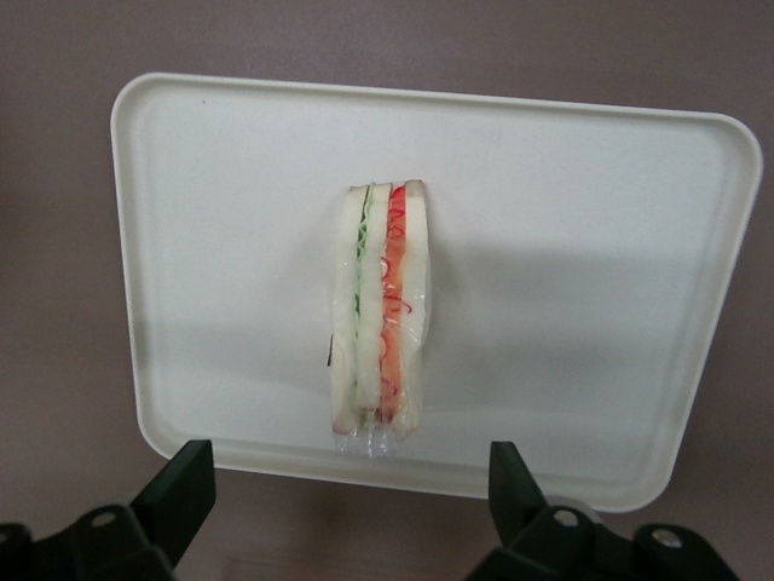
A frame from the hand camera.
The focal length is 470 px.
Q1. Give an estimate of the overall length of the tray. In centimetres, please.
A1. It comes to about 37.8 cm.

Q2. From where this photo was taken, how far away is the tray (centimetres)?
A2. Roughly 29.5 cm from the viewpoint.

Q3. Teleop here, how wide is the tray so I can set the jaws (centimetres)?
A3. Around 26.7 cm across.

